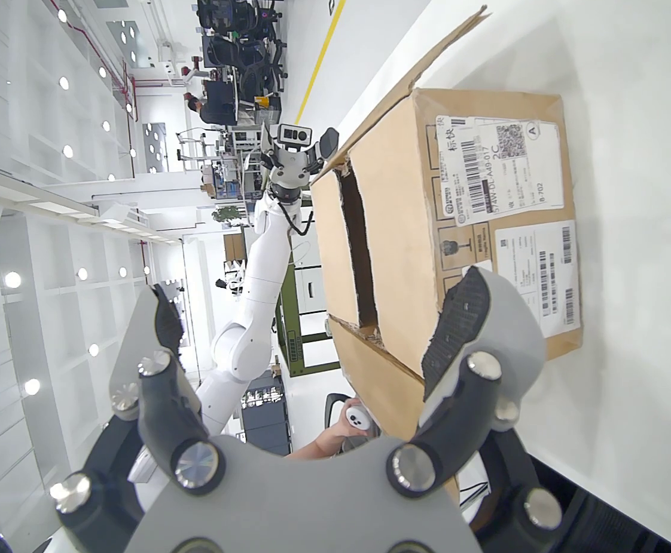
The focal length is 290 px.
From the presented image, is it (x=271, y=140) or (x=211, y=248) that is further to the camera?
(x=211, y=248)

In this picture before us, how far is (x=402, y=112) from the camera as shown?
0.715 ft

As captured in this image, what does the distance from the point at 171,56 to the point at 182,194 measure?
108.93 inches

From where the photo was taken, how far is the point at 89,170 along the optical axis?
4779mm

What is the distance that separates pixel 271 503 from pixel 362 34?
2.37 meters

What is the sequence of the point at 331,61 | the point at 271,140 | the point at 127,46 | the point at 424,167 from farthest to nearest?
the point at 127,46, the point at 331,61, the point at 271,140, the point at 424,167

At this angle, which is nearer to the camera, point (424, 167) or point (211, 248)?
point (424, 167)

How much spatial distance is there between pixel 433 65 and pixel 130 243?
7938 millimetres

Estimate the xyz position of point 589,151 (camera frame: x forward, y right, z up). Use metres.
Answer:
(0.239, 0.219, 0.107)

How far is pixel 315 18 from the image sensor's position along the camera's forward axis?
239.8 centimetres

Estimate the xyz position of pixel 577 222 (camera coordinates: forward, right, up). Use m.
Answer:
(0.263, 0.223, 0.050)

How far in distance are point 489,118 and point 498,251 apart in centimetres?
10.9

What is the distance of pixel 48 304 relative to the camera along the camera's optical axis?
13.173ft

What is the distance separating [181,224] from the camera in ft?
20.72

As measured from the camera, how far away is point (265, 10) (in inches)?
129.94

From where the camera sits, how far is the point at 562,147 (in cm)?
25.6

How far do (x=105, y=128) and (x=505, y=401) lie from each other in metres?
7.46

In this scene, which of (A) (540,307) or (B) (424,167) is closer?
(B) (424,167)

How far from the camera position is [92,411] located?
463.0 centimetres

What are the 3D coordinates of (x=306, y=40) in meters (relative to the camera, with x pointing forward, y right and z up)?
(2.698, -0.297, 2.385)

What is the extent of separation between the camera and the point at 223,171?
5.37 meters

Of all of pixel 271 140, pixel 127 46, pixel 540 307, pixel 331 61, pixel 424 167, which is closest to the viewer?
pixel 424 167

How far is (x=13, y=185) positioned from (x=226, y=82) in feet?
10.36
